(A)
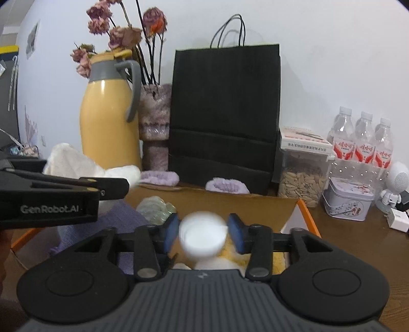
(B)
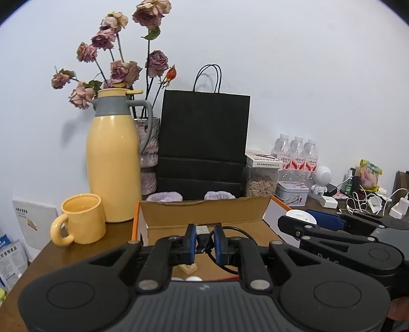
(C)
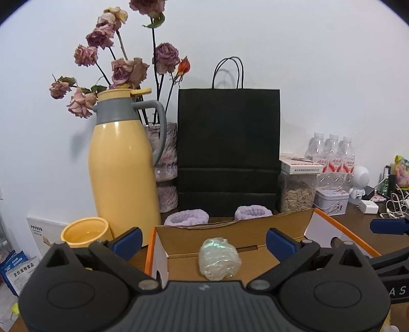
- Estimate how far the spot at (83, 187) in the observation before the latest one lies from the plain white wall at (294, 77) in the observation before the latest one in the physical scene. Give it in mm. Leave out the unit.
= 940
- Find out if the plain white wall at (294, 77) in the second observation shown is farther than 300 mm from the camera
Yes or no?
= Yes
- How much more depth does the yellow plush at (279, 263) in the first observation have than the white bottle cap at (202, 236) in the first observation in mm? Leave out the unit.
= 54
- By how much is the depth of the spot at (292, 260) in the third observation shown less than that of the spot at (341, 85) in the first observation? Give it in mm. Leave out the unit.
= 268
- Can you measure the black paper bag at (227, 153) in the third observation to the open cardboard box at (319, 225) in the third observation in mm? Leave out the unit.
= 270
